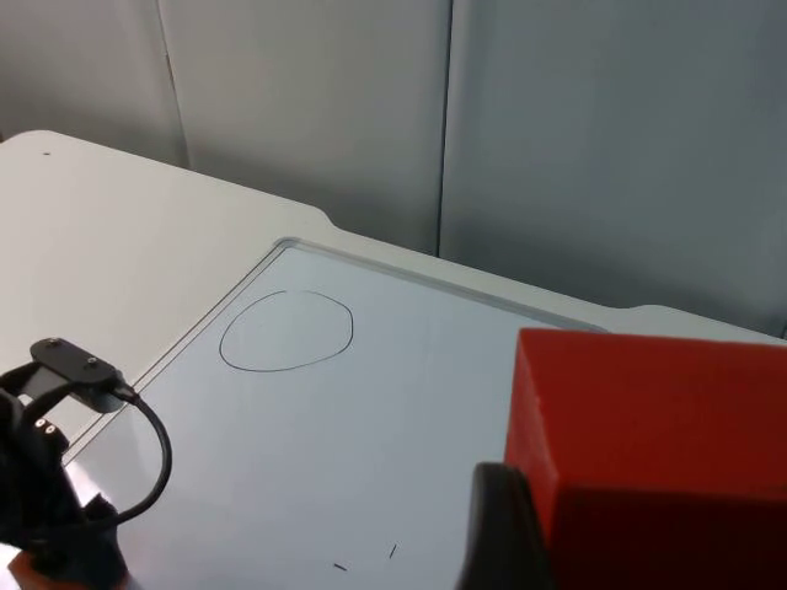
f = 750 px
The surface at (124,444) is 0.0 in above the table.
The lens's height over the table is 20.0 in.
